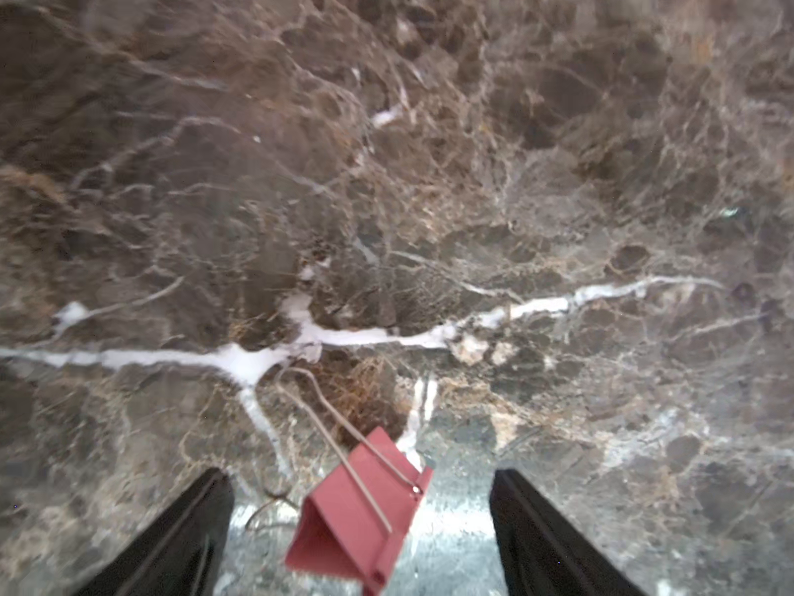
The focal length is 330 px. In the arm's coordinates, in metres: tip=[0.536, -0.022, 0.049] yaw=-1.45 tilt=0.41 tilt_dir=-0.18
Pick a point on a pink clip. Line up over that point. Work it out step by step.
Pink clip: pixel (354, 520)
Spot straight below the gripper: (360, 480)
Error right in the picture: about -0.003 m
Error up in the picture: about -0.007 m
Picture right, in the arm's axes = (cos(yaw), sin(yaw)) = (cos(-1.45), sin(-1.45)) = (0.121, -0.993)
Picture up, in the arm's axes = (-sin(yaw), cos(yaw)) = (0.993, 0.121)
Move = error right * picture right + error up * picture up = -0.003 * (0.121, -0.993) + (-0.007) * (0.993, 0.121) = (-0.007, 0.002) m
Target = tip + move = (0.536, -0.022) + (-0.007, 0.002) = (0.529, -0.020) m
Length of the move = sqrt((-0.007)^2 + 0.002^2) = 0.007 m
Lined up before moving (within 0.02 m)? 0.007 < 0.02, so yes
